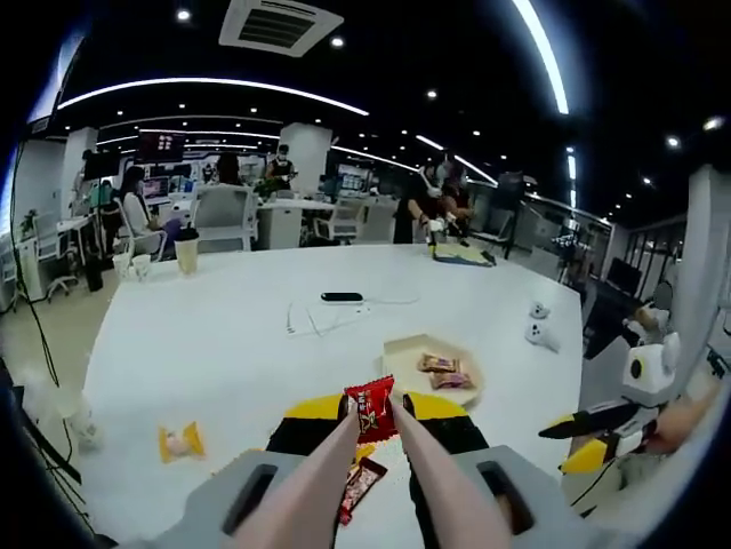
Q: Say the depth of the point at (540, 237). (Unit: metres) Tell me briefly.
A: Estimated at 4.303 m.
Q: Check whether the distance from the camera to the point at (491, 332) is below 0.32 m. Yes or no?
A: No.
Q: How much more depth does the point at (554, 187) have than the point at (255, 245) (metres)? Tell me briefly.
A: About 1.389 m.
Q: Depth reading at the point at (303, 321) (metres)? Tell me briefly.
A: Estimated at 0.540 m.
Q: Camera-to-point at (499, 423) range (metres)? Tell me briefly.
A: The camera is 0.325 m from the point at (499, 423).
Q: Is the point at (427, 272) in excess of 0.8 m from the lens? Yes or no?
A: Yes.
